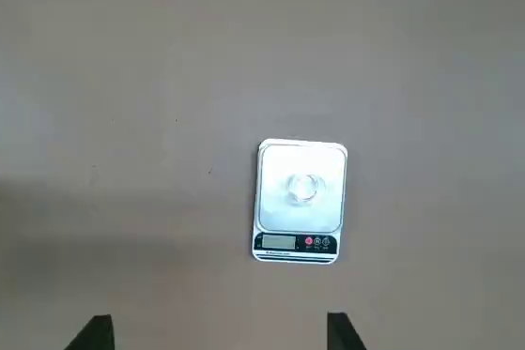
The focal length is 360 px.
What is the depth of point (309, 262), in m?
0.613
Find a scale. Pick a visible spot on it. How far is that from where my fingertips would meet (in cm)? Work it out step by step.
Where the fingertips would meet: pixel (223, 315), depth ~ 15.6 cm
Scale: pixel (301, 175), depth ~ 58.3 cm
Ahead = object depth - fingertip depth = 58.3 - 15.6 = 42.7 cm
Right of the fingertips ~ 10.2 cm
Down from the fingertips ~ -7.6 cm
Total distance = sqrt(ahead**2 + right**2 + down**2) = sqrt(42.7**2 + 10.2**2 + (-7.6)**2) = 44.6 cm
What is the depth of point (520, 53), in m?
0.615
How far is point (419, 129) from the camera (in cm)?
61.7
